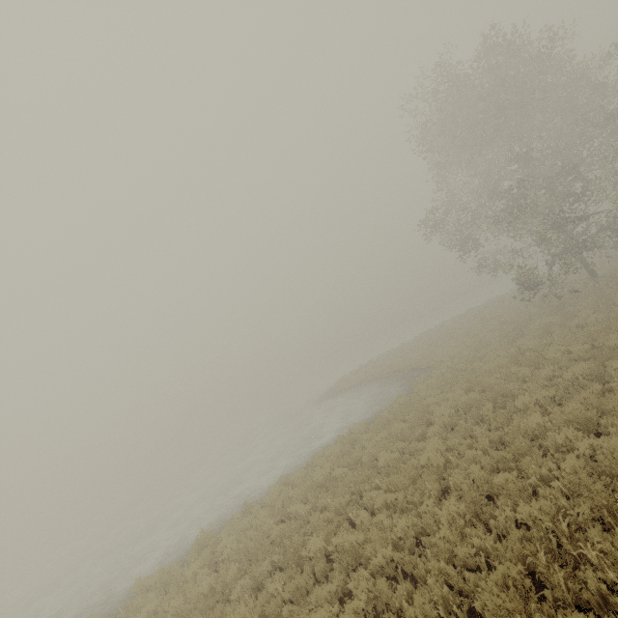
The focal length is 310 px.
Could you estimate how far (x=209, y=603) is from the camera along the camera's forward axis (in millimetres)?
7598

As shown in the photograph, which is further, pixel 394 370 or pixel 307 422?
pixel 394 370

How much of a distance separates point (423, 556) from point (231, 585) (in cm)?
549

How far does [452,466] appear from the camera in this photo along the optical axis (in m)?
8.66

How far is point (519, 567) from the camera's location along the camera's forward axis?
15.4 ft

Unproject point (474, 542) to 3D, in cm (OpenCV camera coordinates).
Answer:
(292, 411, 545)

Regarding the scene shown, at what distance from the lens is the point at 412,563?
6.25m

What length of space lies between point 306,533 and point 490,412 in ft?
22.2

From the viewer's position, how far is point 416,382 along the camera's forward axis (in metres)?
17.1

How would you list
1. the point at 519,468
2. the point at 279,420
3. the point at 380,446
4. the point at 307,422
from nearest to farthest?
the point at 519,468 < the point at 380,446 < the point at 307,422 < the point at 279,420

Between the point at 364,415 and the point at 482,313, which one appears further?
the point at 482,313

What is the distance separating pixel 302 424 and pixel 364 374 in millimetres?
8647

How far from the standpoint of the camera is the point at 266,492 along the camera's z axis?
46.4 feet

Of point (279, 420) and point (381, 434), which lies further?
point (279, 420)

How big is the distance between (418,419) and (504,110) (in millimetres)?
18014

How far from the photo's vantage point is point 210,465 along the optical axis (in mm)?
26672

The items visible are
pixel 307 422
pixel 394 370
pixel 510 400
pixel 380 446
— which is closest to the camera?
pixel 510 400

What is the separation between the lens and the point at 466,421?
35.6ft

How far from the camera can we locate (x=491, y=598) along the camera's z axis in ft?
14.5

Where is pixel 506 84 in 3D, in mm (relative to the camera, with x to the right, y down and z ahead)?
(11723, -13328, 18344)

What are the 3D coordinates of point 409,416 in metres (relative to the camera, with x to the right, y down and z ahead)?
(4.20, 4.48, 12.86)
